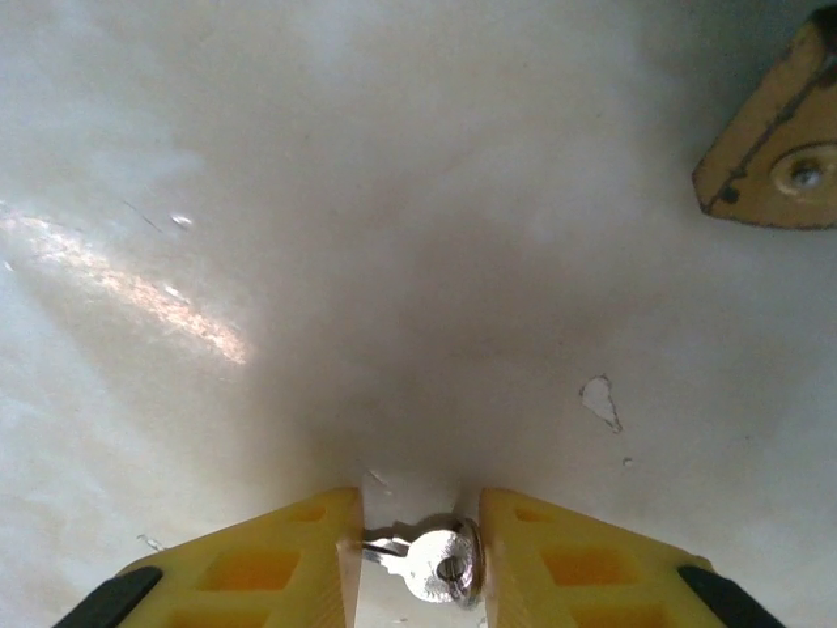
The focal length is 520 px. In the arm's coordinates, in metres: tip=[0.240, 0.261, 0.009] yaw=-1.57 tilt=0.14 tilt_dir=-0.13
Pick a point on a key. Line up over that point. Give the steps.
Key: pixel (442, 560)
Going straight down, the gripper lands at: (421, 508)
Offset right in the image ~ 0.004 m
Offset up in the image ~ -0.010 m
Image right, in the arm's axes = (cos(yaw), sin(yaw)) = (cos(-1.57), sin(-1.57)) = (0.001, -1.000)
Image up, in the arm's axes = (-sin(yaw), cos(yaw)) = (1.000, 0.001)
Move = offset right * image right + offset up * image up = 0.004 * (0.001, -1.000) + (-0.010) * (1.000, 0.001) = (-0.010, -0.004) m
New position = tip + move = (0.240, 0.261) + (-0.010, -0.004) = (0.230, 0.257) m
Distance to move = sqrt((-0.010)**2 + (-0.004)**2) = 0.011 m
Already lined up (within 0.02 m)? 0.011 < 0.02, so yes
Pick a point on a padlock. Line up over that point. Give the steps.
Padlock: pixel (772, 144)
Going straight down, the gripper lands at: (421, 508)
Offset right in the image ~ 0.040 m
Offset up in the image ~ 0.063 m
Image right, in the arm's axes = (cos(yaw), sin(yaw)) = (cos(-1.57), sin(-1.57)) = (0.001, -1.000)
Image up, in the arm's axes = (-sin(yaw), cos(yaw)) = (1.000, 0.001)
Move = offset right * image right + offset up * image up = 0.040 * (0.001, -1.000) + 0.063 * (1.000, 0.001) = (0.063, -0.040) m
New position = tip + move = (0.240, 0.261) + (0.063, -0.040) = (0.303, 0.221) m
Distance to move = sqrt(0.063**2 + (-0.040)**2) = 0.075 m
Already lined up (within 0.02 m)? 0.075 >= 0.02, so no
